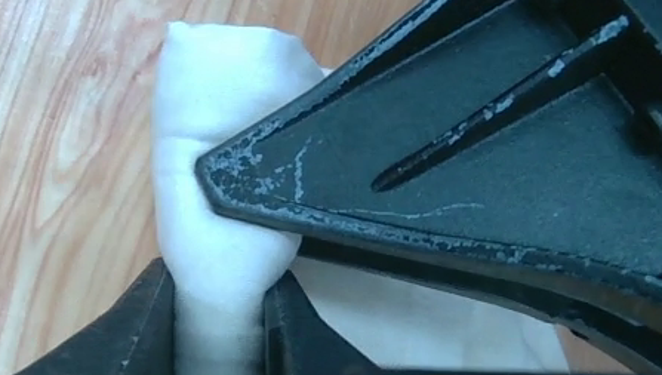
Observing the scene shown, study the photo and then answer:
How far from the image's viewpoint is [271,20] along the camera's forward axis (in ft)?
0.576

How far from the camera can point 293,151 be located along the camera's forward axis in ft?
0.403

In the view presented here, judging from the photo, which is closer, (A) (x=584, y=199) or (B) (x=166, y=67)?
(A) (x=584, y=199)

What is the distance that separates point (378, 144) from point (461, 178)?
0.053 ft

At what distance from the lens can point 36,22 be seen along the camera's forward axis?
0.154 metres

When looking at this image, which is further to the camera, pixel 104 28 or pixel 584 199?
pixel 104 28

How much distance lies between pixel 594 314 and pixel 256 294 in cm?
6.8

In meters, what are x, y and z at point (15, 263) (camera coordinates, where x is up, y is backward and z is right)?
(-0.019, -0.149, -0.079)

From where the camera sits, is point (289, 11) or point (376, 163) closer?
point (376, 163)

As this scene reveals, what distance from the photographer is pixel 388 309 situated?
183mm

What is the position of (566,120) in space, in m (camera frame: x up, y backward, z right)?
(0.011, -0.116, 0.040)

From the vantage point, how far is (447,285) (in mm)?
141

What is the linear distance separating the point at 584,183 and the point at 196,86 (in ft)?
0.246

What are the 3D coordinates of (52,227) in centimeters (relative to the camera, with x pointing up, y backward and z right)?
(-1.0, -15.3, -7.0)

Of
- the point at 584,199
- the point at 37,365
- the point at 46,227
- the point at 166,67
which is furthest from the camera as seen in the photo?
the point at 46,227

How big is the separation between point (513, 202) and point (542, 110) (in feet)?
0.057

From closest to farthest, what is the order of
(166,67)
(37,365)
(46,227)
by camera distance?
(37,365), (166,67), (46,227)

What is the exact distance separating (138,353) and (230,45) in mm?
69

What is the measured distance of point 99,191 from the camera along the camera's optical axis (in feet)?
0.516

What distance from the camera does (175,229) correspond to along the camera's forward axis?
0.407 feet

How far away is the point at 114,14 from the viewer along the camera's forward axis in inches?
6.34

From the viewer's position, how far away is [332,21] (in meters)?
0.182
